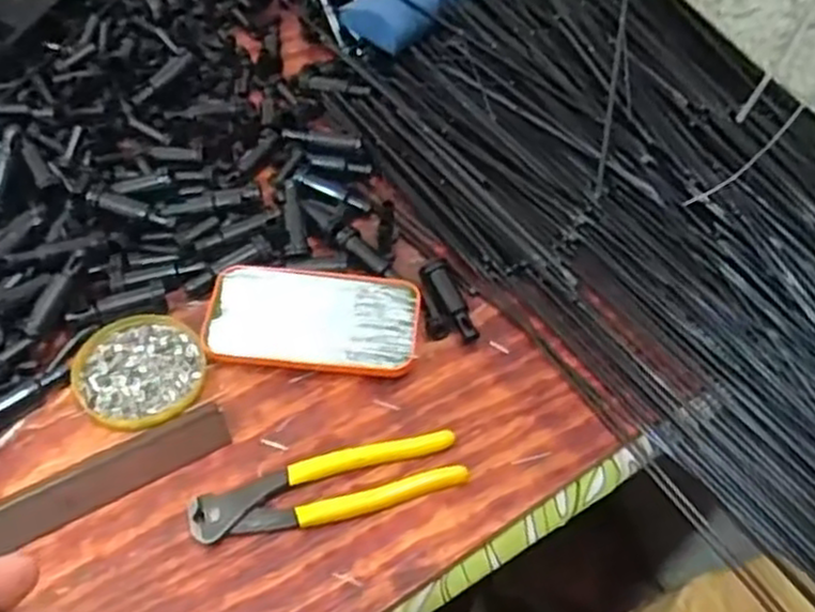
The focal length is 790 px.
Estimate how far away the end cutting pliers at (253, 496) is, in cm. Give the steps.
Edges: (191, 535), (466, 467)
True size parallel to the image plane ≈ 17.2 cm
Apparent size = √((466 - 191)² + (535 - 467)²) = 283 px
Depth = focal length × true size / apparent size = 790 × 17.2 / 283 = 48.0 cm
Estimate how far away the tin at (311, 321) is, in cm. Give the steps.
Edges: (207, 310), (417, 331)
True size parallel to the image plane ≈ 14.8 cm
Apparent size = √((417 - 207)² + (331 - 310)²) = 211 px
Depth = focal length × true size / apparent size = 790 × 14.8 / 211 = 55.4 cm
